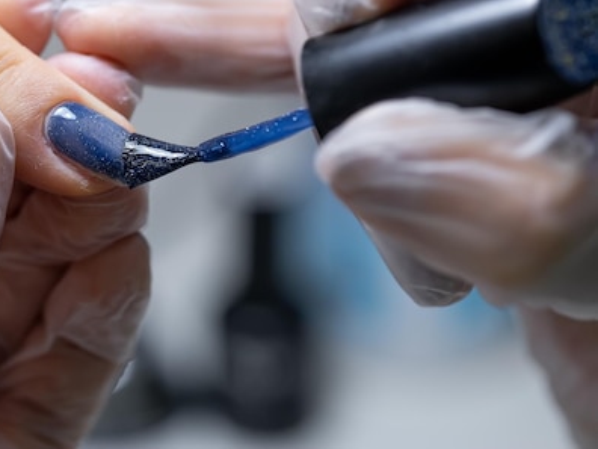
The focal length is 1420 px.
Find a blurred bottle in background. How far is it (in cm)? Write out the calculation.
Location: (265, 333)
Opposite edges: (265, 203), (268, 430)
Apparent size = √((268 − 265)² + (430 − 203)²) = 227 px
Actual size ≈ 7.3 cm
Distance from the camera = focal length × actual size ÷ apparent size = 1420 × 7.3 ÷ 227 = 45.7 cm
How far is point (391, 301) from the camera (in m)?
0.489
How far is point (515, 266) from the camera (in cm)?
25.0
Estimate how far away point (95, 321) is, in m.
0.326
